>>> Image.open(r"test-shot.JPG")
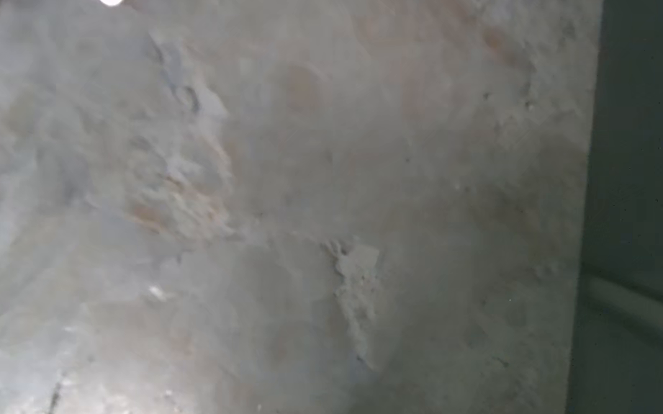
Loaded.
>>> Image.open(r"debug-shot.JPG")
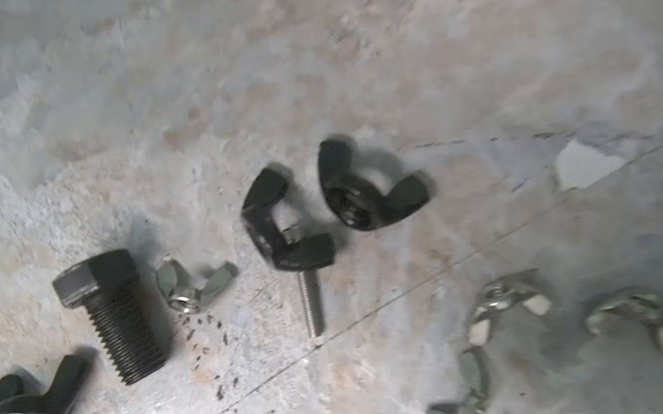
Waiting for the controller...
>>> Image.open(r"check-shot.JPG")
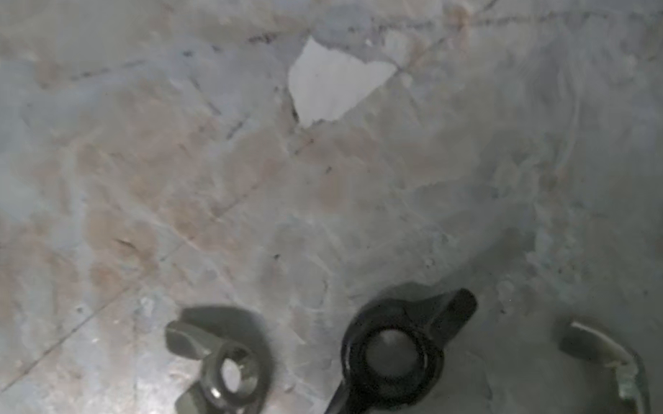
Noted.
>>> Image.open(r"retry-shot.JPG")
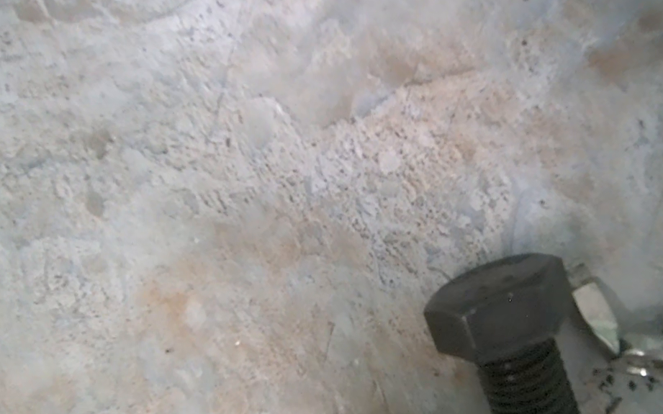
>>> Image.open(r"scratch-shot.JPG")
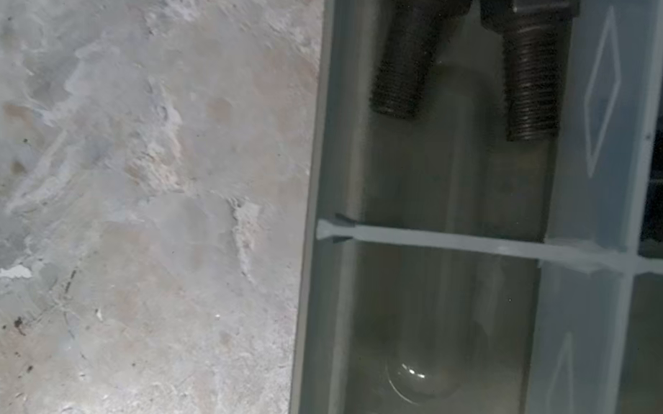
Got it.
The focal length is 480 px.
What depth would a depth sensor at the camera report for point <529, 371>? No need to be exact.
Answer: 15 centimetres
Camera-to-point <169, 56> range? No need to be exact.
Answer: 17 centimetres
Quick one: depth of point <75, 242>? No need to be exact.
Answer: 17 centimetres
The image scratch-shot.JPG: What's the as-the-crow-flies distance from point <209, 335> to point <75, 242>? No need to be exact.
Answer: 5 centimetres
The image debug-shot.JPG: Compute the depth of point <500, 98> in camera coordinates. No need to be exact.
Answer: 16 centimetres
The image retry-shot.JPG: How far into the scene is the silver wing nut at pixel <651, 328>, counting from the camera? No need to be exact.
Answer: 9 centimetres
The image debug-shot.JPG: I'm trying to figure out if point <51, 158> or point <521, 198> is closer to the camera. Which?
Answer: point <521, 198>
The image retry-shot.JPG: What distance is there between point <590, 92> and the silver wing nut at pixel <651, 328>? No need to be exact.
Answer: 5 centimetres
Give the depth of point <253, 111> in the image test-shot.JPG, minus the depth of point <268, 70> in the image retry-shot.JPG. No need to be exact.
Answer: -2 centimetres
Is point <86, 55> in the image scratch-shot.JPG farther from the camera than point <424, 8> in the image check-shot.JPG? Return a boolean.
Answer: true
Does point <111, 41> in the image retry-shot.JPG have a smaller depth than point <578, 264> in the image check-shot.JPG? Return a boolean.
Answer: false
